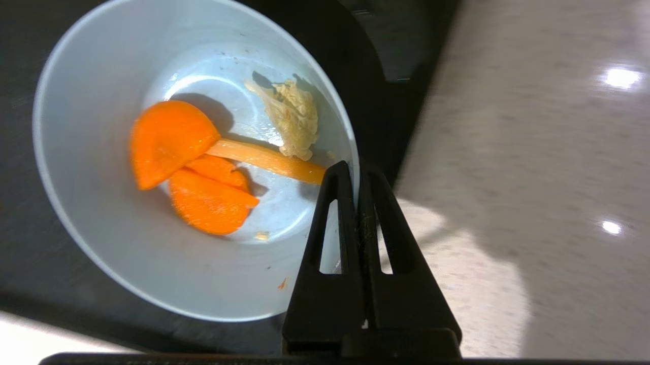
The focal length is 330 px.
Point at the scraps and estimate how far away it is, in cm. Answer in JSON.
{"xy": [203, 167], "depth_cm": 16.0}
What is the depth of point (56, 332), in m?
0.226
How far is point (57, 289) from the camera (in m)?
0.210
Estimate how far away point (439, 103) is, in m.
0.153
